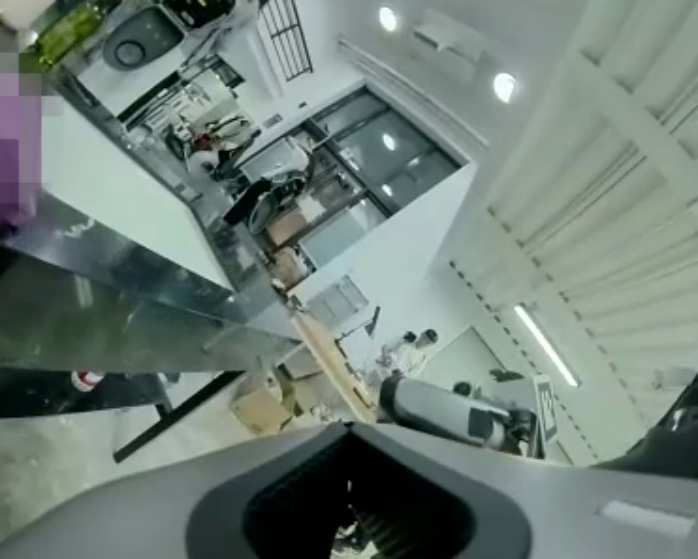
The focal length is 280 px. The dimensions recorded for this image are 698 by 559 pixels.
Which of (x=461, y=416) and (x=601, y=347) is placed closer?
(x=461, y=416)

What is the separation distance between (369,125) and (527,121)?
15.831 ft

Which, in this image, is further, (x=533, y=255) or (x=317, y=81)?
(x=317, y=81)

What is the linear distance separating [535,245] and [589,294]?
0.72 metres

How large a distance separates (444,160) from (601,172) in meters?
4.27

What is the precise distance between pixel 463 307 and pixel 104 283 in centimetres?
478.6

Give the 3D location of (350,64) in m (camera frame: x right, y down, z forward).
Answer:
(0.063, -5.087, 5.861)

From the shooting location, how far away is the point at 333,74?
5.83 metres

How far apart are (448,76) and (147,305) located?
598.5cm

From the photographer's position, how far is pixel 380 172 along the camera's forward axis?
18.014 ft

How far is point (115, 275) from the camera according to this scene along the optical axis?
0.714 feet

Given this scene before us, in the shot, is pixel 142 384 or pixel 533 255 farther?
pixel 533 255

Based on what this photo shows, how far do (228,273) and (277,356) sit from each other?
29.2 centimetres

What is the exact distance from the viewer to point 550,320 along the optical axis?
9.850 feet

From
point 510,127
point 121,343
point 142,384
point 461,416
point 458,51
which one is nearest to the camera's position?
point 461,416

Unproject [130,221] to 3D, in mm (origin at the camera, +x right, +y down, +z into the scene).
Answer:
(-286, -79, 317)

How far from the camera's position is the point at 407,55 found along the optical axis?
15.861 ft

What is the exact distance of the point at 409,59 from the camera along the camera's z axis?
4.87m

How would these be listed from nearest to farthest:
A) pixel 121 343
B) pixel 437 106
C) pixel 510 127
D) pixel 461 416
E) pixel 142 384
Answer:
pixel 461 416
pixel 121 343
pixel 142 384
pixel 510 127
pixel 437 106

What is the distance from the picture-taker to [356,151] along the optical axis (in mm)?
5627

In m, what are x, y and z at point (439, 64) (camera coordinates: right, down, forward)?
(1.667, -3.951, 4.434)

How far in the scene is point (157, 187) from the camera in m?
0.53

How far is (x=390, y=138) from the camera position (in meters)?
5.63
